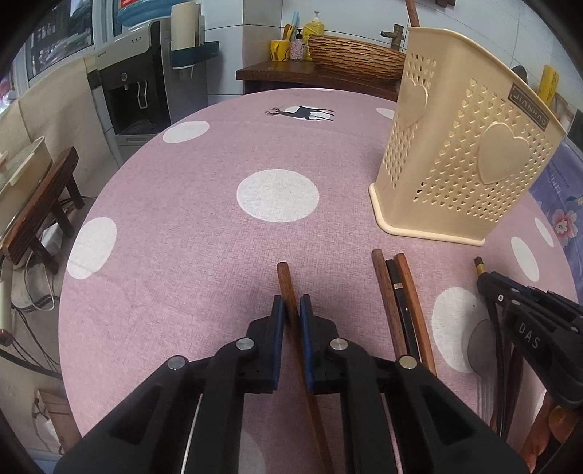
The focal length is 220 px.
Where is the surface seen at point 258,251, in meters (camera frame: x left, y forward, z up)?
(0.023, 0.155, -0.004)

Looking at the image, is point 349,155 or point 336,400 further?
point 349,155

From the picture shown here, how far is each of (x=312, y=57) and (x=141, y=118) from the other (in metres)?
0.67

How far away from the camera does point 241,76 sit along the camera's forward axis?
1.953ft

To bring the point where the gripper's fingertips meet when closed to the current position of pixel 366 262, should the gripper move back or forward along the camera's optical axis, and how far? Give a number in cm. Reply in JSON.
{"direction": "forward", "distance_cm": 2.3}

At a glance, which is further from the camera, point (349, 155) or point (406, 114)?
point (349, 155)

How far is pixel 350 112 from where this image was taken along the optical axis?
1.091 feet

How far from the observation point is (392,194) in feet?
0.50

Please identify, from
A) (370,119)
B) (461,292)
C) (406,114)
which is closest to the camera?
(406,114)

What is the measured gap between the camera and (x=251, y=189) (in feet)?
0.63

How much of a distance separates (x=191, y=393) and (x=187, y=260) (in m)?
0.10

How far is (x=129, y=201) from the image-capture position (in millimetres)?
179

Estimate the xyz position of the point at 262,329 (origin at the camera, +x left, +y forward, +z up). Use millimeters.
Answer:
(13, 90, -36)

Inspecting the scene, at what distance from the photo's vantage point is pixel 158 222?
16.5 cm

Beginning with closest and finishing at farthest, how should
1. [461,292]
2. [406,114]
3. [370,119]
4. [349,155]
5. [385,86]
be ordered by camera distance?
1. [406,114]
2. [461,292]
3. [349,155]
4. [370,119]
5. [385,86]

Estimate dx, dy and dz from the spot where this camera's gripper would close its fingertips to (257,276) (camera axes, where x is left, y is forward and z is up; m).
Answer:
(0.022, 0.012, 0.014)

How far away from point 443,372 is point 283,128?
0.31 meters

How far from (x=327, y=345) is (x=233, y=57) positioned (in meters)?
0.91

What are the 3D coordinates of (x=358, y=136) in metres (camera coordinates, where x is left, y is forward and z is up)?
(-0.092, 0.273, 0.150)

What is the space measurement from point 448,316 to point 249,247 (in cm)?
15.6

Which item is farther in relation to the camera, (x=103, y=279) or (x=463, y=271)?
(x=463, y=271)

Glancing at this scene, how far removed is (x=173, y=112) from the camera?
0.59m

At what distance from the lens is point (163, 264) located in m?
0.14

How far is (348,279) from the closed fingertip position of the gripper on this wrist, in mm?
42

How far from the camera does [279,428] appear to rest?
88mm

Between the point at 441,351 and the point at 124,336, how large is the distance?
8.37 inches

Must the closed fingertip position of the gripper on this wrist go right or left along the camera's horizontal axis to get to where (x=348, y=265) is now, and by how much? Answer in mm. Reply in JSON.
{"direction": "right", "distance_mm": 40}
